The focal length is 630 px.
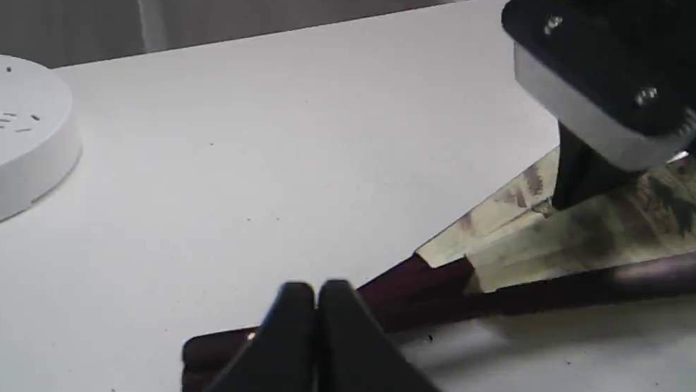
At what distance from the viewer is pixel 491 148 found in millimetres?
408

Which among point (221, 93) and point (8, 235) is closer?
point (8, 235)

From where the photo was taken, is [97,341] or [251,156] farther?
[251,156]

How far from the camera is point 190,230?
32.2cm

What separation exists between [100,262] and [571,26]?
0.228 metres

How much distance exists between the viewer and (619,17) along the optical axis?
21.7 cm

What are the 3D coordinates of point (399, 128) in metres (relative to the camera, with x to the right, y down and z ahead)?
(0.034, -0.045, 0.421)

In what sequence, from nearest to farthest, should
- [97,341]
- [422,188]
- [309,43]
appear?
[97,341]
[422,188]
[309,43]

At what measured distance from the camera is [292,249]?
1.029 feet

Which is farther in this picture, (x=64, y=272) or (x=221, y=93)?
(x=221, y=93)

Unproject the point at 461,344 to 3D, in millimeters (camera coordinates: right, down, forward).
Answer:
(48, 63, 274)

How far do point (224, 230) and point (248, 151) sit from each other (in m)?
0.077

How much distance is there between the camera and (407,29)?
577mm

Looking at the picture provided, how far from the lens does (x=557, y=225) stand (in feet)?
0.847

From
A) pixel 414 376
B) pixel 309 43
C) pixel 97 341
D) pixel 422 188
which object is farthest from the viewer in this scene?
pixel 309 43

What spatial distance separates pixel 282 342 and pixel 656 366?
9.24 inches

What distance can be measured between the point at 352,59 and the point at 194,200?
22.1cm

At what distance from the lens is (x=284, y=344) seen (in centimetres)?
9.0

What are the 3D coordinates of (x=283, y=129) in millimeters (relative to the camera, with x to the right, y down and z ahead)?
(-42, -43, 411)

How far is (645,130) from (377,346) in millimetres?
143

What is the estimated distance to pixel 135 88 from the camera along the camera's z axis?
442mm

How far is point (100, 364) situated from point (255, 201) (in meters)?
0.123

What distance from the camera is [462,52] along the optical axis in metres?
0.540
